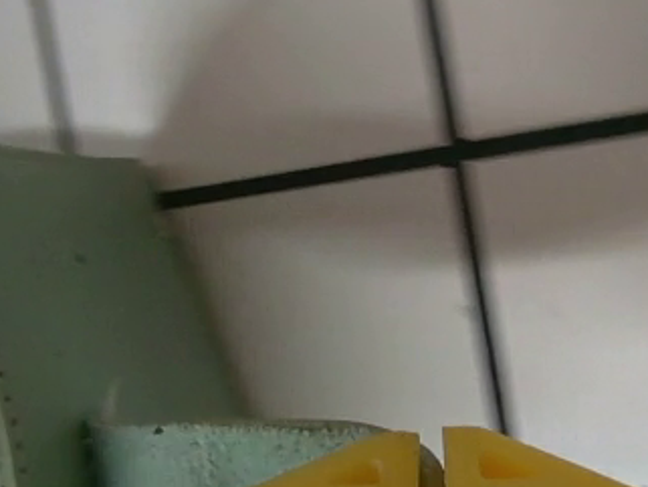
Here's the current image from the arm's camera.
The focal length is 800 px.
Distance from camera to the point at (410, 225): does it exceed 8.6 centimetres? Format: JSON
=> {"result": true}
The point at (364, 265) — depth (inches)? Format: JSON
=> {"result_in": 6}
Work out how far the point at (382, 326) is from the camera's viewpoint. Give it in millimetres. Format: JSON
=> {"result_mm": 159}
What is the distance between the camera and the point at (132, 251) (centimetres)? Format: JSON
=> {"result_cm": 16}
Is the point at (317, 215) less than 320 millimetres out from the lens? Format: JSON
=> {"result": true}
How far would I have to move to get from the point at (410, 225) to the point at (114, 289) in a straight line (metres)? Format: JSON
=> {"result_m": 0.06}
